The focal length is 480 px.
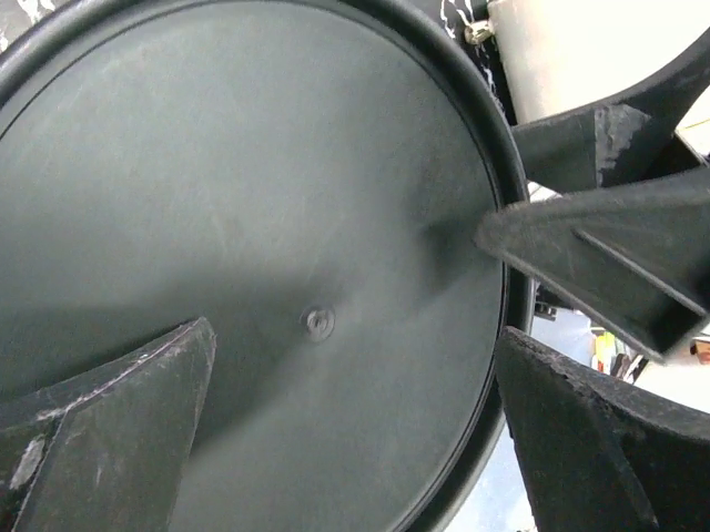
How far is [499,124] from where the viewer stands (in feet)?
0.689

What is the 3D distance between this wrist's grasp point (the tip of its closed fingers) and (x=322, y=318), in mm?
29

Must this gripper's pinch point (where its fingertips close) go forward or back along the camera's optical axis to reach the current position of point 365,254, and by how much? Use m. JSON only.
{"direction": "forward", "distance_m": 0.037}

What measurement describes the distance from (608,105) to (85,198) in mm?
227

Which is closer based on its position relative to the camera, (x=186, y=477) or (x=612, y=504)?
(x=612, y=504)

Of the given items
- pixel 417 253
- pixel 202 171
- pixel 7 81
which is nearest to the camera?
pixel 7 81

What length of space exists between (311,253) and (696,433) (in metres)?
0.127

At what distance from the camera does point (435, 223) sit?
8.13 inches

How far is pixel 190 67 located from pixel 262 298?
74 millimetres

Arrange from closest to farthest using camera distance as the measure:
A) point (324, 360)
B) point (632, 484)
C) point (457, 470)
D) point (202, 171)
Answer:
point (632, 484), point (202, 171), point (324, 360), point (457, 470)

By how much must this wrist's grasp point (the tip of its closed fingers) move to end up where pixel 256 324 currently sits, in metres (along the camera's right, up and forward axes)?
(-0.032, 0.001, 0.011)

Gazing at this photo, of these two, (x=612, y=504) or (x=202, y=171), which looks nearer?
(x=612, y=504)

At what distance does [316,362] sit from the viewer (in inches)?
6.98

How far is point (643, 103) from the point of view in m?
0.225

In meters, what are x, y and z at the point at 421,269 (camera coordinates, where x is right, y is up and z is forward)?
(0.028, -0.002, 0.205)

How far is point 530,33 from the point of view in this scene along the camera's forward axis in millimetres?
483

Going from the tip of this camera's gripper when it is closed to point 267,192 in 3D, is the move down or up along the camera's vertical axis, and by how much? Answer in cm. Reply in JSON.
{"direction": "up", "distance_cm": 4.4}

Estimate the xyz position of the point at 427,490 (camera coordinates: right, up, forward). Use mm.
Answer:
(34, -105, 221)

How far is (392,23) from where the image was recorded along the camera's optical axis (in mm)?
174

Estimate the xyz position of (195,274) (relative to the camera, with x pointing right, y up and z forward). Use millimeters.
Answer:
(-48, -3, 146)

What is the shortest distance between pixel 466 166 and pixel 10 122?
0.165 metres

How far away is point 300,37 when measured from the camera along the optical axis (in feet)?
0.519

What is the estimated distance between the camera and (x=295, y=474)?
17.7 cm

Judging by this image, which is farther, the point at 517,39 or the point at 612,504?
the point at 517,39

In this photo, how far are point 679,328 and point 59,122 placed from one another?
0.200 m

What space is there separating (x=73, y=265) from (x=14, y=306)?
16mm

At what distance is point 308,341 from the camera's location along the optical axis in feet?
0.571
